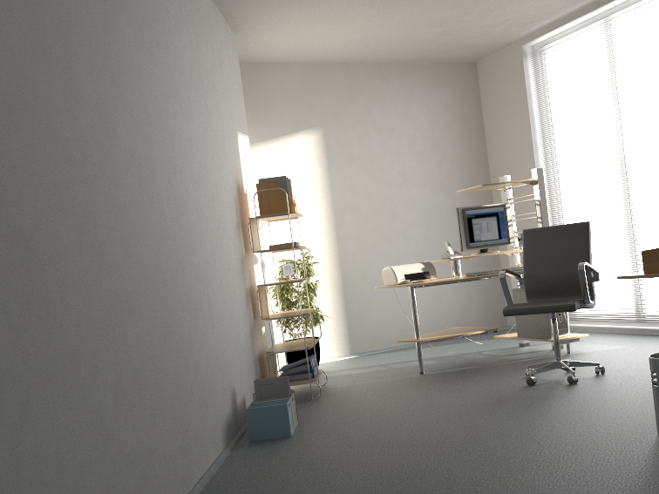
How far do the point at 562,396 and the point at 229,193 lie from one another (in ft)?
8.56

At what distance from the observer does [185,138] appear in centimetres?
434

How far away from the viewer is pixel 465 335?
6.20 meters

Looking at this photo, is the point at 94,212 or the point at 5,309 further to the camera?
the point at 94,212

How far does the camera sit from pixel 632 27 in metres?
6.59

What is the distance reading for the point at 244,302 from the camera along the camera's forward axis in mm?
5469

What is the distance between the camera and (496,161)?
8456 millimetres

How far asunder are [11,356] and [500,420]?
2.86m

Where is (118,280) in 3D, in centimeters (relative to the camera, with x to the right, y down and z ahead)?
(-79, 13, 295)

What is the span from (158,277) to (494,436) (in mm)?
1839

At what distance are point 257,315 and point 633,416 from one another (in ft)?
9.73

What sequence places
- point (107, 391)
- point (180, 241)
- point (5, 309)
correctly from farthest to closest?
point (180, 241)
point (107, 391)
point (5, 309)

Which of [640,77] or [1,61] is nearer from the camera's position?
[1,61]

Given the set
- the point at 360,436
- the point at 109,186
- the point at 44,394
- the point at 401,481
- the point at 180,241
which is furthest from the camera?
the point at 360,436

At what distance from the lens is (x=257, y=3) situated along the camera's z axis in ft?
19.5

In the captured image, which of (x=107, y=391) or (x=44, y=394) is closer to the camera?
(x=44, y=394)

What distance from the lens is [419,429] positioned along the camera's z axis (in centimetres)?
422

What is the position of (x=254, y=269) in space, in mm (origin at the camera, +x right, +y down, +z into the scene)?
(-586, 178, 6063)

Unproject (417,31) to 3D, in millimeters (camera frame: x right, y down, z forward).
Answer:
(818, -1981, 7179)

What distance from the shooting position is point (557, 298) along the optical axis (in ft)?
17.6

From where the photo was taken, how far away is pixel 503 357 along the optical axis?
6448mm

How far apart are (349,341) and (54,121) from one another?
5516 mm

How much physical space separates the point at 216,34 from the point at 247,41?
45.5 inches
